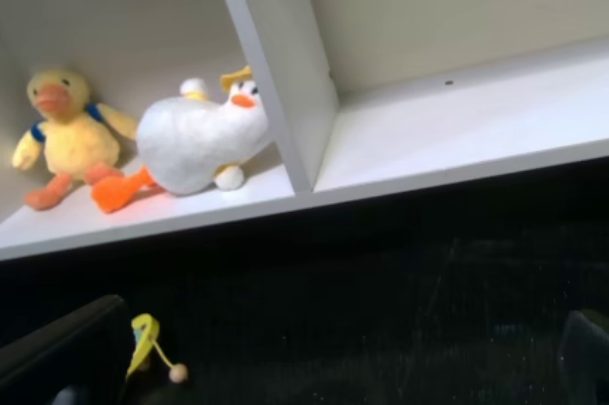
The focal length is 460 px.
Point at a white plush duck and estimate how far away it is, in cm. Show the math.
Pixel: (199, 137)
Opposite edges: (167, 99), (187, 193)
Size in the image = sqrt((187 - 167)^2 + (193 - 99)^2) = 96 px
True size: about 7.4 cm
Depth = focal length * true size / size in the image = 460 * 7.4 / 96 = 35.5 cm
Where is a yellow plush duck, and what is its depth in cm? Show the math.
Pixel: (79, 144)
Opposite edges: (63, 197), (87, 81)
Size in the image = sqrt((87 - 63)^2 + (197 - 81)^2) = 118 px
True size: about 11.6 cm
Depth = focal length * true size / size in the image = 460 * 11.6 / 118 = 45.2 cm
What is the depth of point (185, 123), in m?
0.34
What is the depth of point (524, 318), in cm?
29.5
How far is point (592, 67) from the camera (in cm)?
38.8
